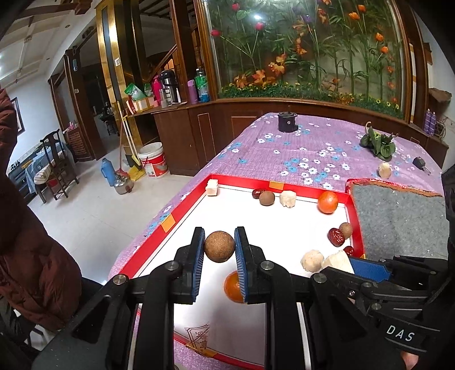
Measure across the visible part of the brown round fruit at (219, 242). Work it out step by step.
Actual size ≈ 2.1 cm
Edges: (219, 230), (219, 263)
Apparent size = 263 − 230 = 33 px
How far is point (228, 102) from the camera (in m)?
1.357
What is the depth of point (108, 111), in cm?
358.8
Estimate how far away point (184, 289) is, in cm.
6.7
